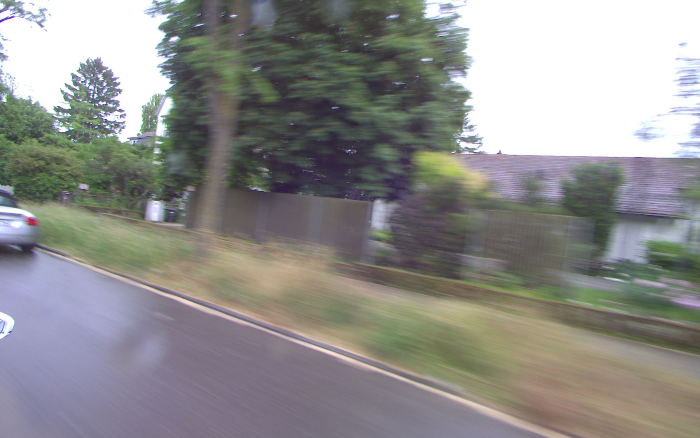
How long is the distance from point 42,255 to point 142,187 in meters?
20.7

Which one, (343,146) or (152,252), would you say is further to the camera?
(343,146)

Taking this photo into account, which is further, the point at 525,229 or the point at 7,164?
the point at 7,164

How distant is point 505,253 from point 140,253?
7.82 m

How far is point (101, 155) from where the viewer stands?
24.3 meters

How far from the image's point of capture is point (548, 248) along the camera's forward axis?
741 centimetres

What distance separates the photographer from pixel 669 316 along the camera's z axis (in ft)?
24.1

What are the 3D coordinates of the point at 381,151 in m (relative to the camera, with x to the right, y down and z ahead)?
(0.80, -2.02, 9.74)

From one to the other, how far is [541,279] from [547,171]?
61.5 ft

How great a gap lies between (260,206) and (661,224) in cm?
1821

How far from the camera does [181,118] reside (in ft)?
36.6

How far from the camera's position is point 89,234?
873 cm

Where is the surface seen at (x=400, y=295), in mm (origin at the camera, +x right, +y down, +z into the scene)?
(1081, 1404, 7884)

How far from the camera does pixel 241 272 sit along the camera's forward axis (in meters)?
6.21

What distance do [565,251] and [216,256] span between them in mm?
7021

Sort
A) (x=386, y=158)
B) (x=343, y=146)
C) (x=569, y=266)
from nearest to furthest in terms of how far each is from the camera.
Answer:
(x=569, y=266)
(x=386, y=158)
(x=343, y=146)

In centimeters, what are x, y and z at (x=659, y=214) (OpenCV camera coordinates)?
(1419, -62, 1658)

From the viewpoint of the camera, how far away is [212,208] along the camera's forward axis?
7.41 metres

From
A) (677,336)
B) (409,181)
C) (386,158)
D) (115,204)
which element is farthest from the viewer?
(115,204)

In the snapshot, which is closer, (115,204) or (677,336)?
(677,336)

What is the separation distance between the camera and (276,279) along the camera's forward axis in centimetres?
593

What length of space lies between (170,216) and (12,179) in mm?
11507

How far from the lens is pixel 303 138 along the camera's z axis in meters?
10.3
